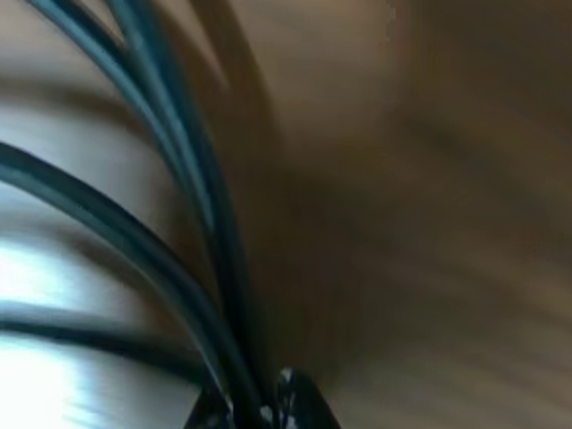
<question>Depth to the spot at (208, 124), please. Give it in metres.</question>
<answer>~0.092 metres.</answer>
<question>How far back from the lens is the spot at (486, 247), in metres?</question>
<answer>~0.104 metres.</answer>
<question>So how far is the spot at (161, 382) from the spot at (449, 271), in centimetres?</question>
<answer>~4.9 centimetres.</answer>
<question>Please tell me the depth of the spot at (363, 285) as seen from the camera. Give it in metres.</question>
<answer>~0.102 metres.</answer>
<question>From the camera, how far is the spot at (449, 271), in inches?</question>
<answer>~4.1 inches.</answer>
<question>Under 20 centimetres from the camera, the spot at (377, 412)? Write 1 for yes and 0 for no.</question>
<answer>1</answer>
